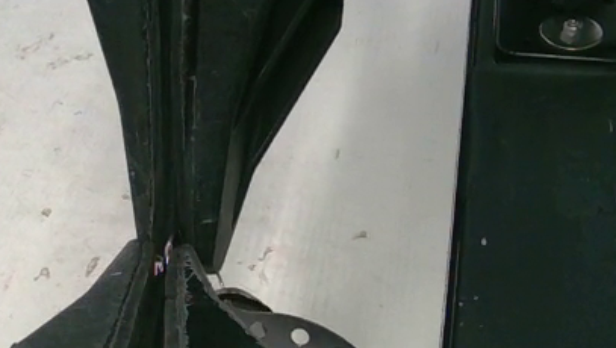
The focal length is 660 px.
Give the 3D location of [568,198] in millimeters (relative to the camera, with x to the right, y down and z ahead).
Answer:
(113, 11, 316)

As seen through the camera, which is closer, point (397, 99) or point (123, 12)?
point (123, 12)

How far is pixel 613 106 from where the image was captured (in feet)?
1.151

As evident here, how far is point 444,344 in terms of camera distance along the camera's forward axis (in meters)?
0.273

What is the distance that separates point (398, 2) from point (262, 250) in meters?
0.194

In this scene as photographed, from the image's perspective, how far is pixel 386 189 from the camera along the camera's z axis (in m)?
0.322

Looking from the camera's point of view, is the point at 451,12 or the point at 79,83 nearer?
the point at 79,83

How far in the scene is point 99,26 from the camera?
0.427 ft

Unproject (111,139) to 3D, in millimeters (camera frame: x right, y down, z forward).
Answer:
(-108, -19, 349)

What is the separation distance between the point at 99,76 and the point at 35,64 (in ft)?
0.161

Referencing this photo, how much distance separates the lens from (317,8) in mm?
160

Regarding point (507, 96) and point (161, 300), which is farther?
point (507, 96)

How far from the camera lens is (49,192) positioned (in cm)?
32.5

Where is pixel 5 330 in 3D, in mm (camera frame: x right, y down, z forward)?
(-135, 71, 275)

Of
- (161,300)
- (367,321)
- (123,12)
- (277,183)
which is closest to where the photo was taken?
(161,300)

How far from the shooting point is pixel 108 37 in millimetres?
131

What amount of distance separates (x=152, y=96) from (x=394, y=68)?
259mm

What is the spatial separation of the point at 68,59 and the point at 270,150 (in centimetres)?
15.4

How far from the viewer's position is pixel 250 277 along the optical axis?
292mm

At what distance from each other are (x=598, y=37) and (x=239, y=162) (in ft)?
0.945

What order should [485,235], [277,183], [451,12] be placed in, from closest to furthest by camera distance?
[485,235] < [277,183] < [451,12]

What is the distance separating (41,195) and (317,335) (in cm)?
22.5

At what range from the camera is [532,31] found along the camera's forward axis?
0.379m
